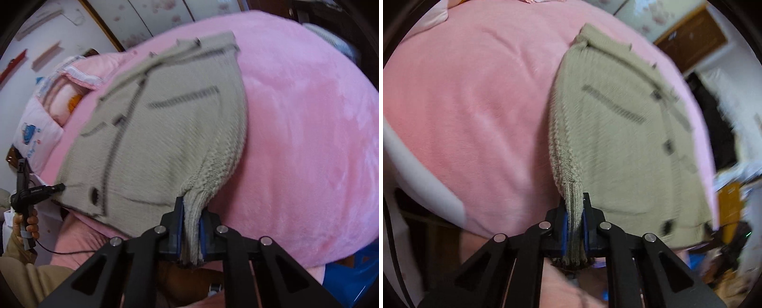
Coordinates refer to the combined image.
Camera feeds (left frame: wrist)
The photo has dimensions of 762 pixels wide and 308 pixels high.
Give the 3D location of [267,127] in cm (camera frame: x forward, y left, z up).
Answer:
(14.0, -8.6, 3.9)

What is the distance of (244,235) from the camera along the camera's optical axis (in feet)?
0.340

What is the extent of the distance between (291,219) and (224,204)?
6.4 centimetres

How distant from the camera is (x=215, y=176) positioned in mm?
110

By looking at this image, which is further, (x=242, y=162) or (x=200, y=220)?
(x=242, y=162)

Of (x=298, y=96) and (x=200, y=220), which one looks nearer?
(x=200, y=220)

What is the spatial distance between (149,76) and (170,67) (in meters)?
0.063

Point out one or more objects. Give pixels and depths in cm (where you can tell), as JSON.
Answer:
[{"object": "pink blanket", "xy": [308, 142], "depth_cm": 11.2}, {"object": "blue bag", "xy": [351, 279]}, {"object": "cardigan", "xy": [166, 130], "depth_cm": 18.8}]

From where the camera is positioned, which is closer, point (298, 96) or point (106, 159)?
point (298, 96)

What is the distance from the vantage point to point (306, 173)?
10.2cm

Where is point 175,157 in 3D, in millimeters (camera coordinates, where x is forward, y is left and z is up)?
(158, 14, 5)

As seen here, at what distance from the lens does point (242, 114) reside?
0.145 metres

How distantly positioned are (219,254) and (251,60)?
1.003ft

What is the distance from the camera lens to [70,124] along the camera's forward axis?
596 mm

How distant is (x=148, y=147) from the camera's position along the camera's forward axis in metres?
0.188

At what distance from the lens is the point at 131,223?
149mm

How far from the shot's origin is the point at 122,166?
0.194 metres

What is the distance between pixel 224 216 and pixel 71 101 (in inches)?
45.33
